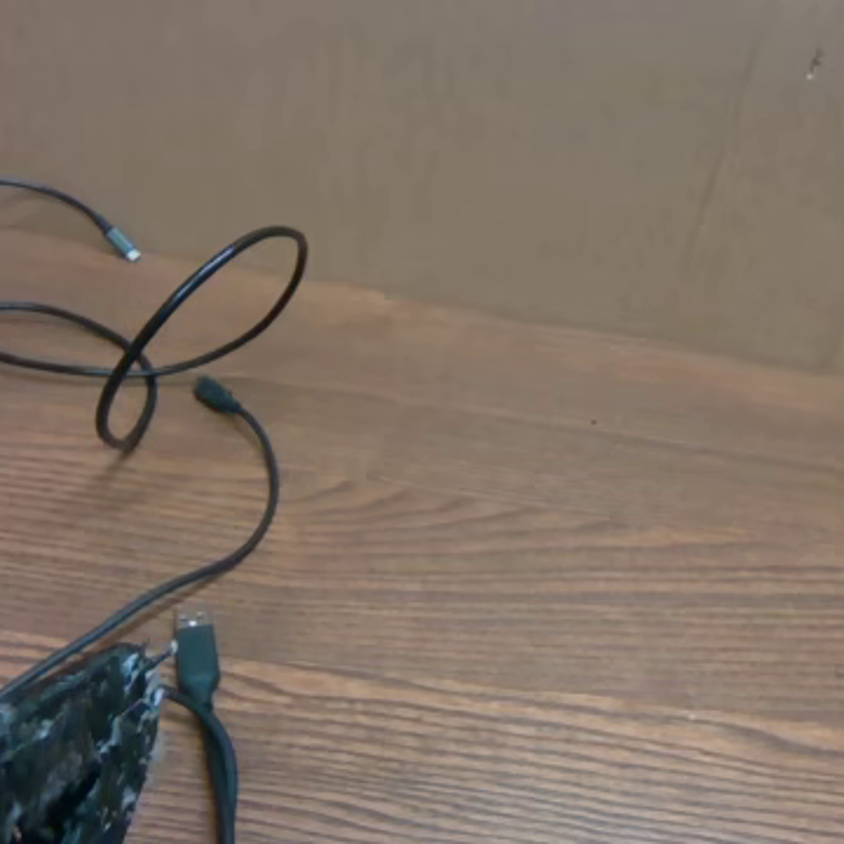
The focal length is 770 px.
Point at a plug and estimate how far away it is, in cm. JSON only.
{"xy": [198, 659], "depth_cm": 27.8}
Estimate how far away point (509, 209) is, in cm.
58.4
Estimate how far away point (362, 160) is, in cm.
56.3
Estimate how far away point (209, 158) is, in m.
0.560
